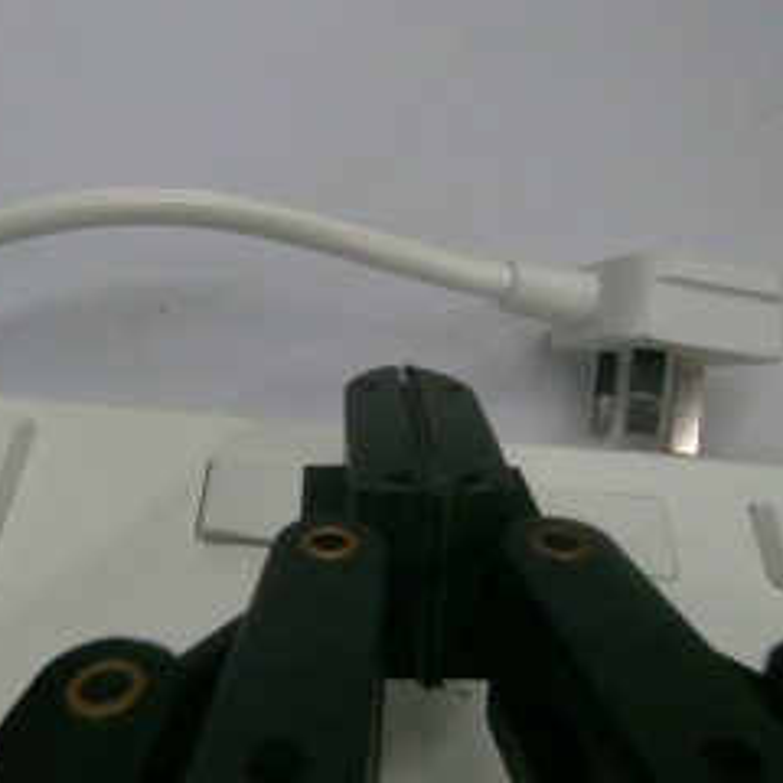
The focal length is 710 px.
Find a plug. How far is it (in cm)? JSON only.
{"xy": [673, 314], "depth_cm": 12.6}
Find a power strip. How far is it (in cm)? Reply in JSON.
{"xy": [4, 530], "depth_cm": 10.4}
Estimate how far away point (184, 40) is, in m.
0.224
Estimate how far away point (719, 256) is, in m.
0.185
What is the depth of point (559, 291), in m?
0.134
